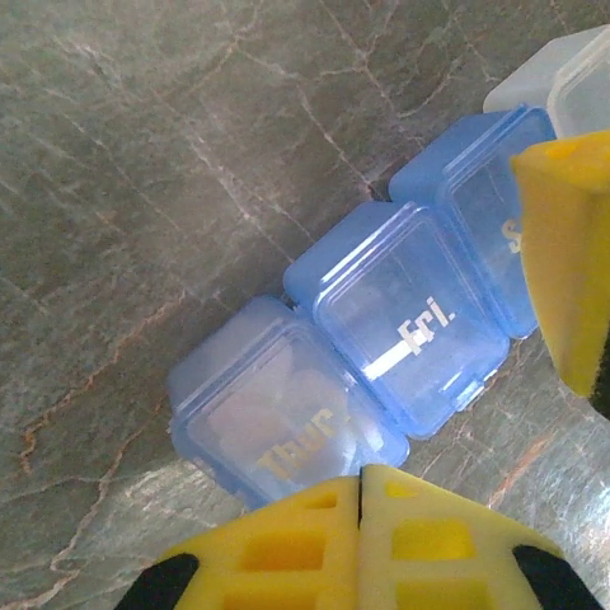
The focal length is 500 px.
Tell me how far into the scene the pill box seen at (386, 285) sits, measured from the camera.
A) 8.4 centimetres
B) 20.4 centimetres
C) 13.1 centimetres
A)
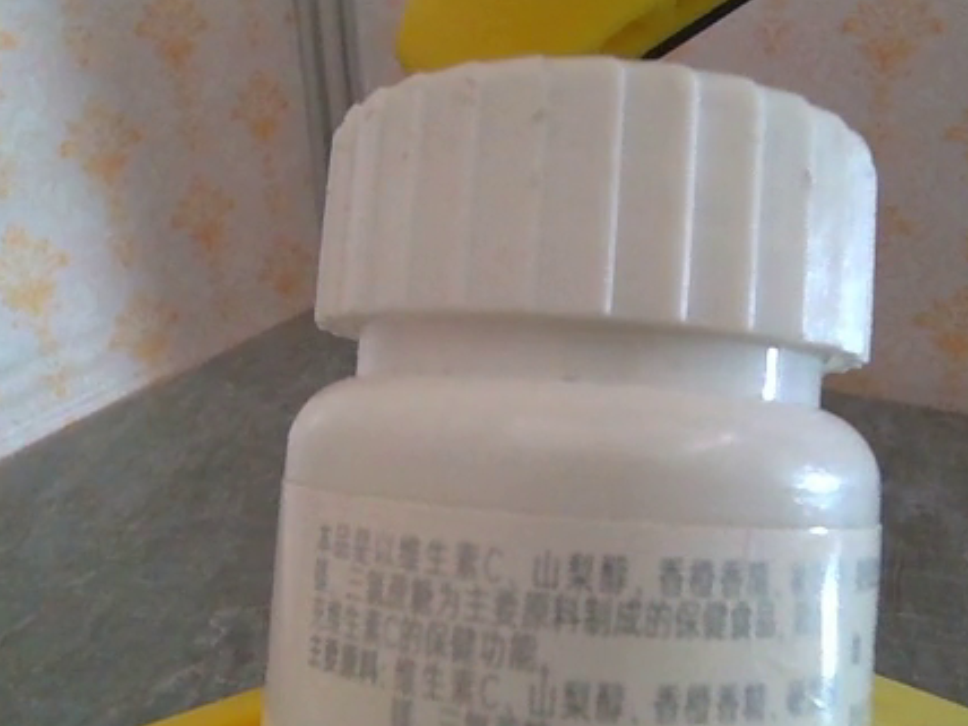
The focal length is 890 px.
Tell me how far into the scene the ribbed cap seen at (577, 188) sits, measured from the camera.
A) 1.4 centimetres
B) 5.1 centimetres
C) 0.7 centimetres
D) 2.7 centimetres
B)
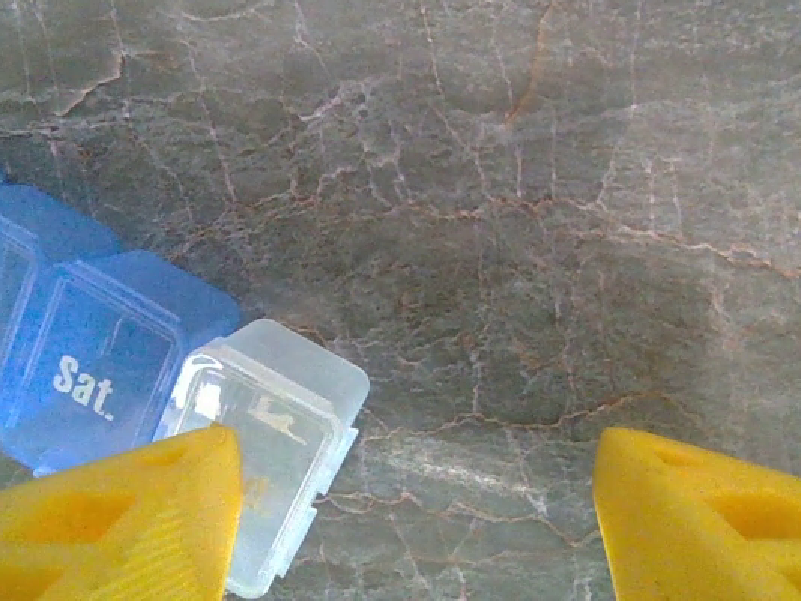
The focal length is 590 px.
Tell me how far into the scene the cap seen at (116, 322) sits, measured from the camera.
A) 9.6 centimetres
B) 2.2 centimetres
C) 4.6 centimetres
A)
